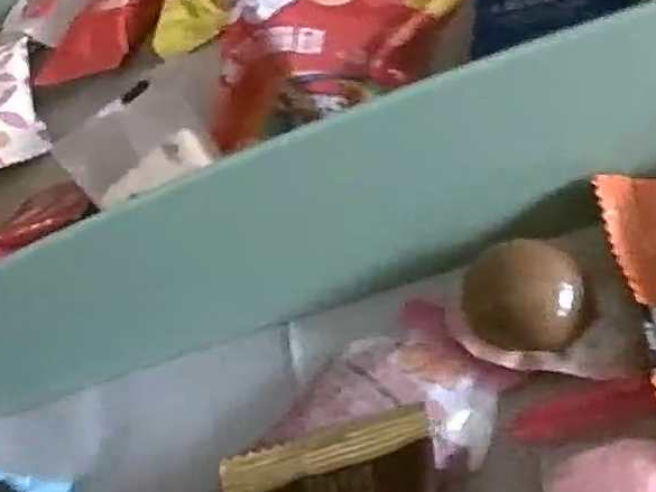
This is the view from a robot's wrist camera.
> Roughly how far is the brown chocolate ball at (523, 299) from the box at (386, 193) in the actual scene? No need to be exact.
4 cm.
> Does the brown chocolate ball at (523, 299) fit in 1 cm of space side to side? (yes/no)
No.
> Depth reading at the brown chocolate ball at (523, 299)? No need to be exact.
17 cm.
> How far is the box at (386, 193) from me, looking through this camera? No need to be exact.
18 cm.
